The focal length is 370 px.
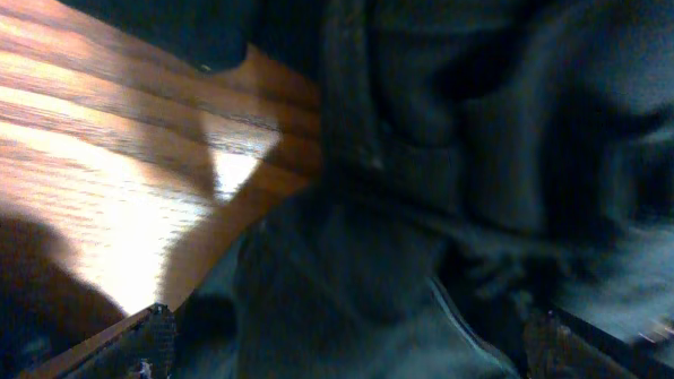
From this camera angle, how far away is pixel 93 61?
10.7cm

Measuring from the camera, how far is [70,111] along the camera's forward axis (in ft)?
0.365

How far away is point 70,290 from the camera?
134mm

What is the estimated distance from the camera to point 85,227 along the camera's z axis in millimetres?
126

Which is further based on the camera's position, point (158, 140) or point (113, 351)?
point (158, 140)

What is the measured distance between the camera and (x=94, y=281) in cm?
13.4

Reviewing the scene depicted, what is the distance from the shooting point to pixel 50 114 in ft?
0.364

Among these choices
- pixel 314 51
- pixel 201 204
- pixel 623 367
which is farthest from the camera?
pixel 201 204

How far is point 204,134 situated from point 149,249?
4.8cm

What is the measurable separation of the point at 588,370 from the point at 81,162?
0.481 ft

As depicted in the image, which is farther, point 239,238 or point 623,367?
point 239,238

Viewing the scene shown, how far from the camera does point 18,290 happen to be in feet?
0.432

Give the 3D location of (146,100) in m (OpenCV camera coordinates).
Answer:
(-0.058, -0.027, 0.113)

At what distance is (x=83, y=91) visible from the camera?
11.0 cm

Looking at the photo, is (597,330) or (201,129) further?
(201,129)

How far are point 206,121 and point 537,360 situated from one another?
0.117 metres

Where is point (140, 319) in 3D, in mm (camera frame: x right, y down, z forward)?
(-45, 30, 84)

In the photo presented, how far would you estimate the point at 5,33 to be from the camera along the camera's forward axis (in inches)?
4.00

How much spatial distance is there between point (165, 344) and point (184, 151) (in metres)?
0.059

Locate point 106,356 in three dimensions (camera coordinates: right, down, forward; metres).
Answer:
(-0.045, 0.033, 0.071)

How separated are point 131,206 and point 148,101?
1.46 inches

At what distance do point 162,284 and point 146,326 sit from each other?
0.059 metres

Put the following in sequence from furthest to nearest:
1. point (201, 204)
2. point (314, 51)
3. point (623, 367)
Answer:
1. point (201, 204)
2. point (314, 51)
3. point (623, 367)
